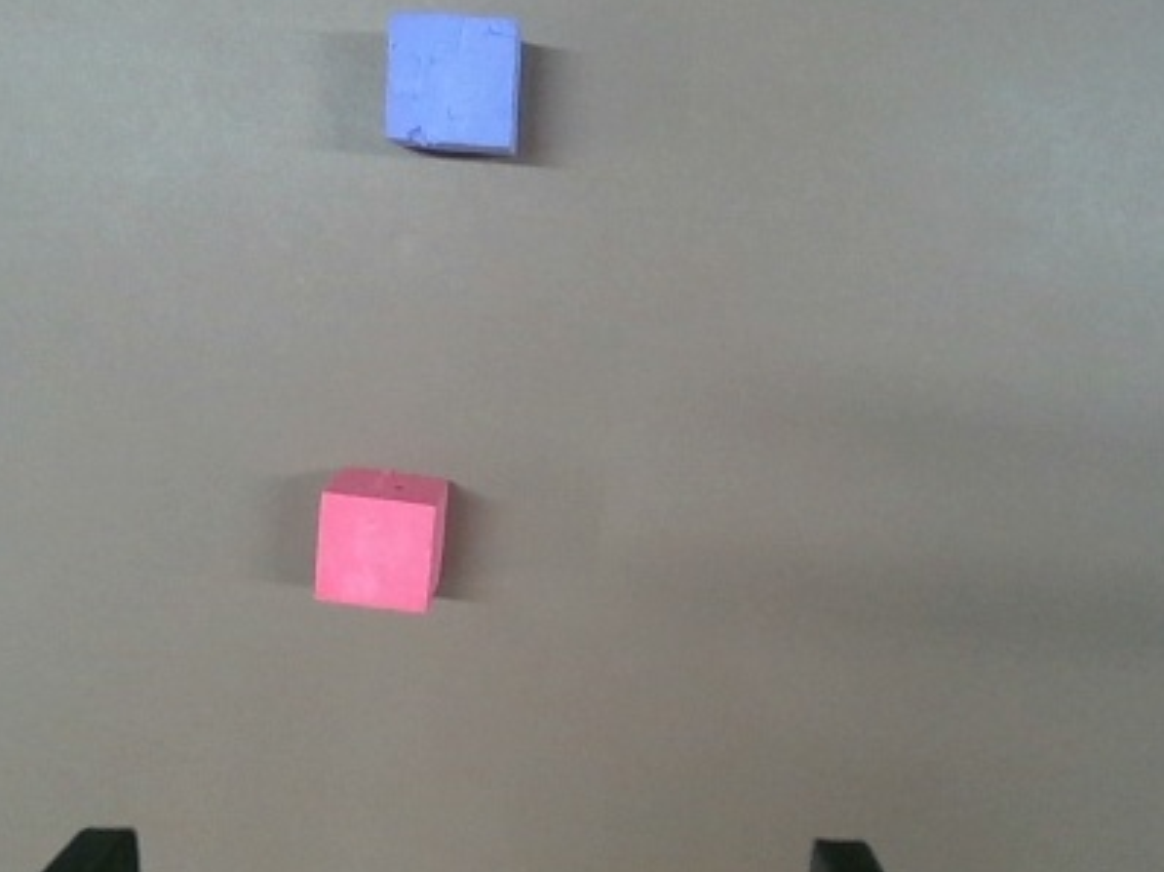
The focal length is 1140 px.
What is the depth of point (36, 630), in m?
0.659
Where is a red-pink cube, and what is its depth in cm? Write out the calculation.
Position in the image: (381, 542)
Opposite edges: (317, 532), (442, 548)
Size in the image = √((442 − 317)² + (548 − 532)²) = 126 px
Physical size ≈ 6.5 cm
Distance = focal length × physical size ÷ size in the image = 1140 × 6.5 ÷ 126 = 58.8 cm
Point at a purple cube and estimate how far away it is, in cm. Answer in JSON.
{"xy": [454, 83], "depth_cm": 53.7}
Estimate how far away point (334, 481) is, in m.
0.611
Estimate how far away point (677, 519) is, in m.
0.638
